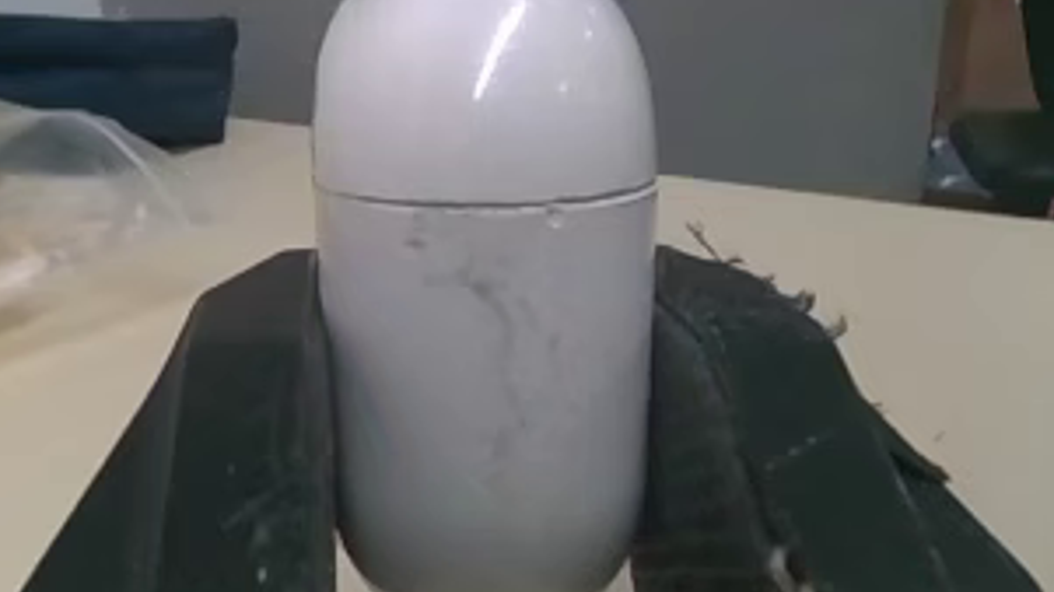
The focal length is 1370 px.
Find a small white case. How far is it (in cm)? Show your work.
Position in the image: (481, 211)
Opposite edges: (320, 283), (653, 283)
Size in the image = 653 - 320 = 333 px
Physical size ≈ 2.0 cm
Distance = focal length * physical size / size in the image = 1370 * 2.0 / 333 = 8.2 cm
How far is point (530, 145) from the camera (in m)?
0.076
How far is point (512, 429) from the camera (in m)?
0.077
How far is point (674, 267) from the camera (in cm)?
8.4
